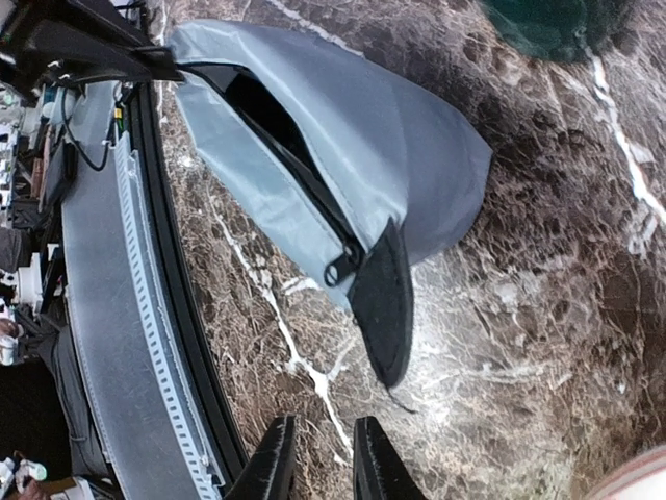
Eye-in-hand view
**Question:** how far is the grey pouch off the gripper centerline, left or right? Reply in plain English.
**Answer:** Best guess: 0.8 cm right.

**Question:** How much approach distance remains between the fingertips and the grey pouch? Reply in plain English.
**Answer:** Approx. 3.7 cm.

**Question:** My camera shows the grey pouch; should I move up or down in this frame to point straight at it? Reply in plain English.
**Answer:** In the picture, up.

